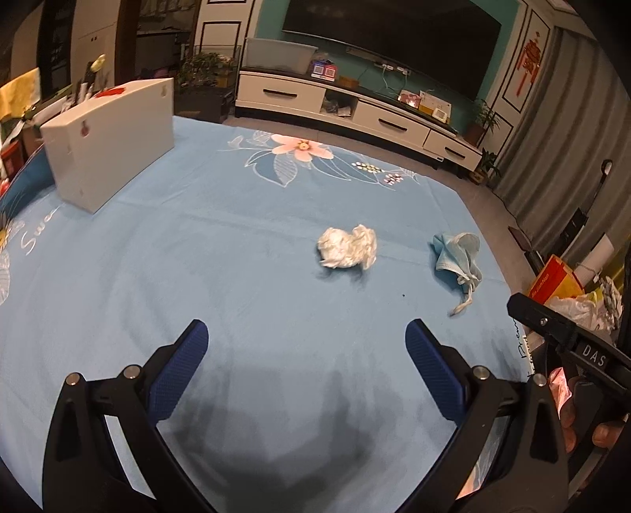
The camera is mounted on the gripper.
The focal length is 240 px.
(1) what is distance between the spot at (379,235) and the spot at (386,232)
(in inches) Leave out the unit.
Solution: 0.5
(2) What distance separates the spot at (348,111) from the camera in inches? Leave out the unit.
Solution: 59.9
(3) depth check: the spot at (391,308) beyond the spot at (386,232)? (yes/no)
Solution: no
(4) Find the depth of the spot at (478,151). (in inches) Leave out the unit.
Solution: 62.8
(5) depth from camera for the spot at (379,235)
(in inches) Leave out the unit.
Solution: 11.0
